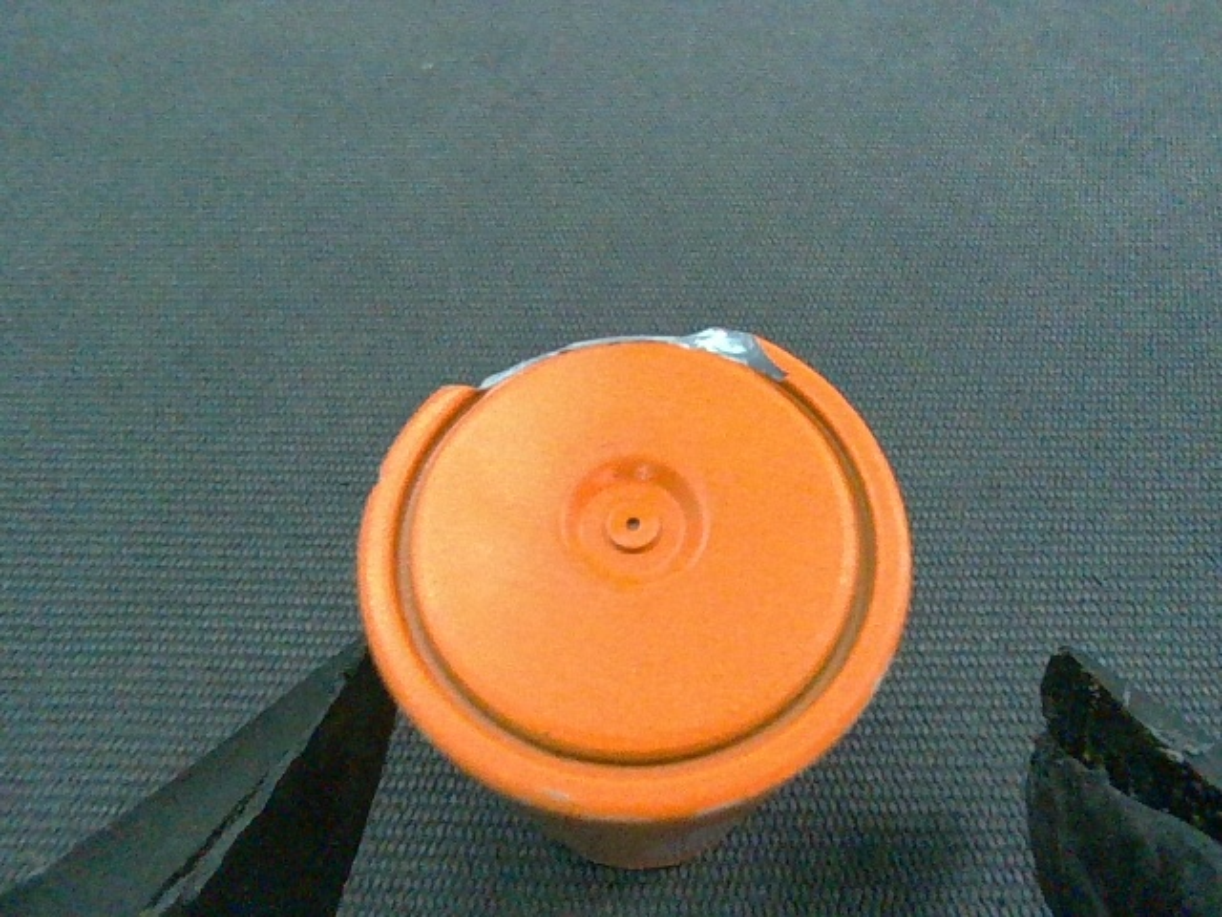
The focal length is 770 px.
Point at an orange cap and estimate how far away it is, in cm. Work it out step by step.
Location: (634, 564)
Opposite edges: (359, 582), (909, 582)
Size in the image = 909 - 359 = 550 px
True size ≈ 5.0 cm
Depth = focal length × true size / size in the image = 770 × 5.0 / 550 = 7.0 cm
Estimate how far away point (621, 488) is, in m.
0.071
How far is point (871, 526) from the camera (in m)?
0.070
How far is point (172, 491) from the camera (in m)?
0.157
